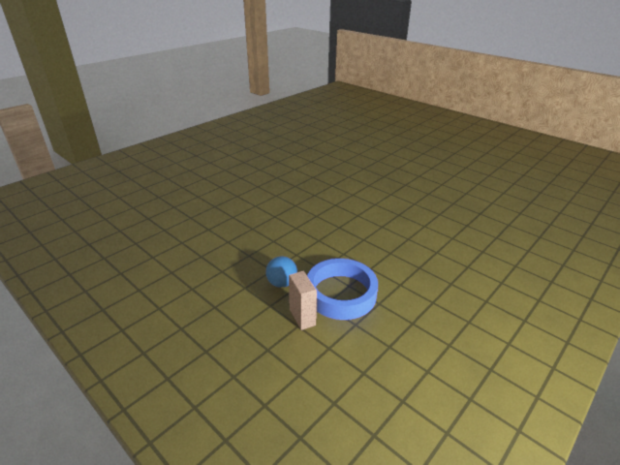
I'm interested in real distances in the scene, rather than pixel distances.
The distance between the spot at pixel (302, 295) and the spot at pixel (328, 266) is 11 centimeters.
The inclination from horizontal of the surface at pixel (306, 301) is 90°.
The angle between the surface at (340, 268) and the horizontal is 90°.
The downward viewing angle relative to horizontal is 35°.
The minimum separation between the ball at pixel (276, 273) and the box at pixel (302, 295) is 3 centimeters.
